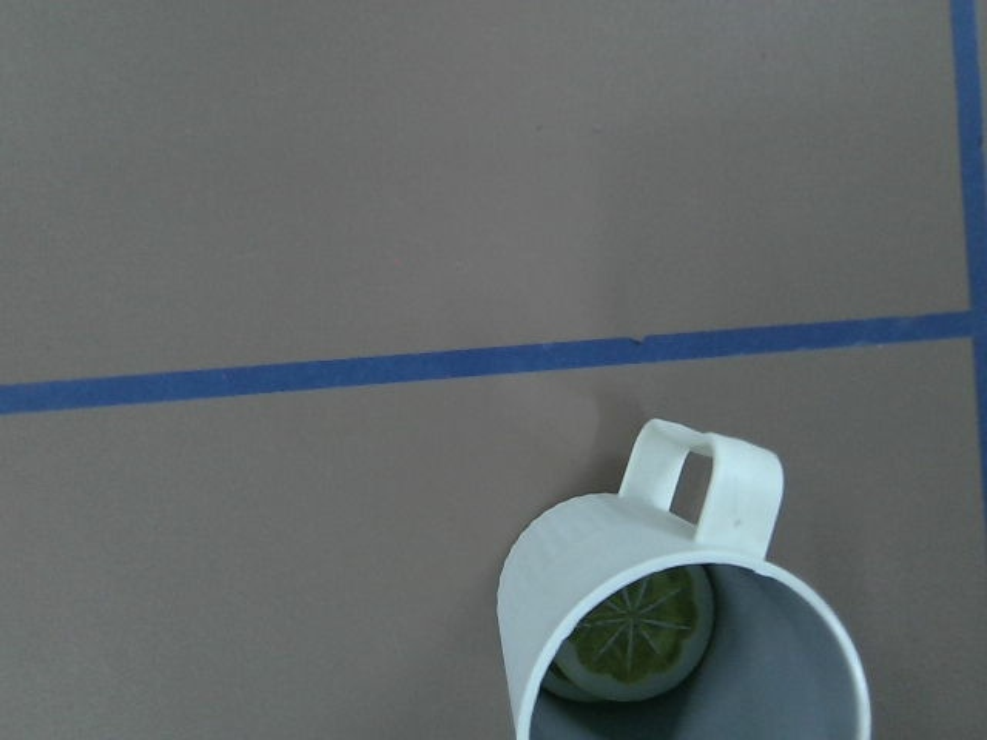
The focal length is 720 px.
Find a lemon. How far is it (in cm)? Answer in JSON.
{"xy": [633, 632], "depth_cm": 22.4}
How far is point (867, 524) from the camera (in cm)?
25.6
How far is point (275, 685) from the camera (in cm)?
24.3
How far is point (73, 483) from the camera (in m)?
0.237
